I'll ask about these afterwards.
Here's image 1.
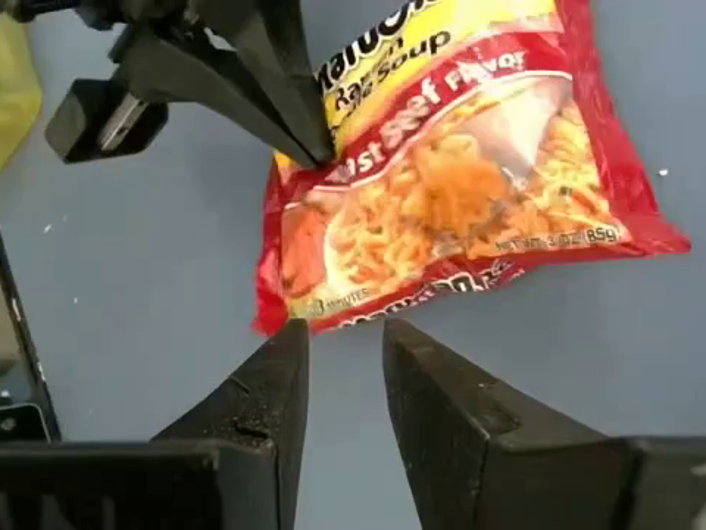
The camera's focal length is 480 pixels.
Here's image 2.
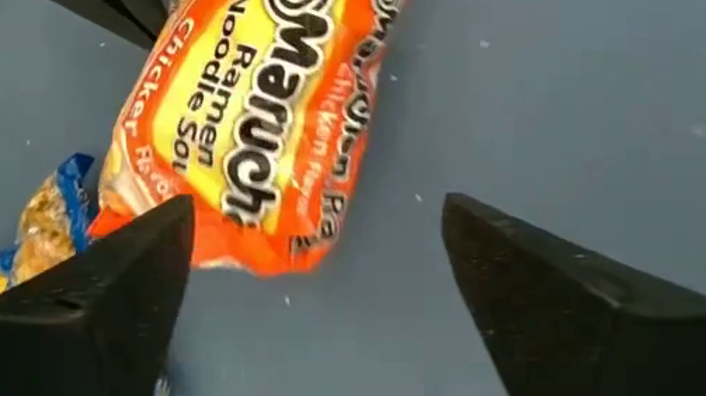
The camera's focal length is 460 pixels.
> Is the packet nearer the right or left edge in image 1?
right
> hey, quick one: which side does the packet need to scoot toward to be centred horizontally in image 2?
right
